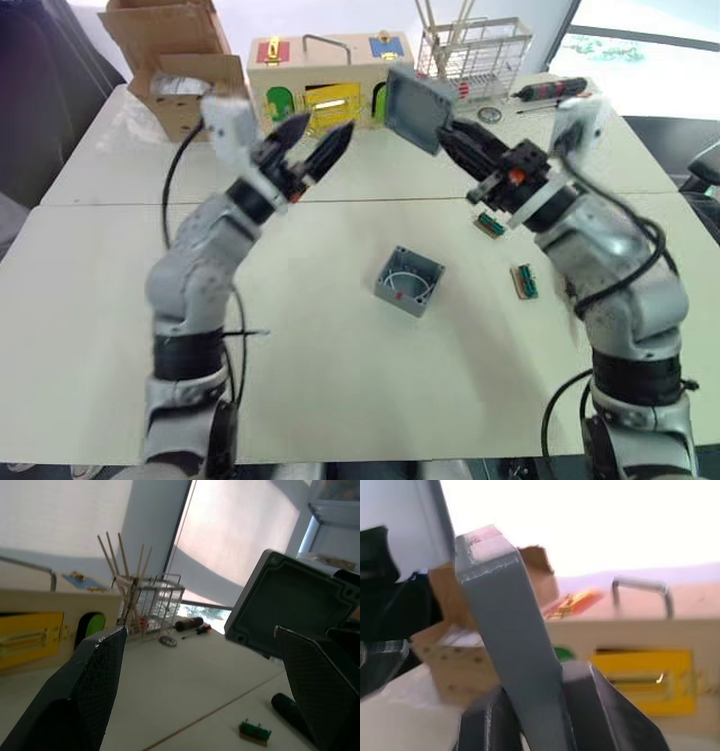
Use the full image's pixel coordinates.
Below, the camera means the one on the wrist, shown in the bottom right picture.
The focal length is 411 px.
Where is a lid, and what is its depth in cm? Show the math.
Pixel: (516, 657)
Edge pixels: (497, 673), (554, 650)
Size in the image = sqrt((554 - 497)^2 + (673 - 650)^2) = 61 px
Physical size ≈ 1.4 cm
Distance = focal length * physical size / size in the image = 411 * 1.4 / 61 = 9.4 cm
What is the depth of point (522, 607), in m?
0.092
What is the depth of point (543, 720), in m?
0.100
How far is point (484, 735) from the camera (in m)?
0.082
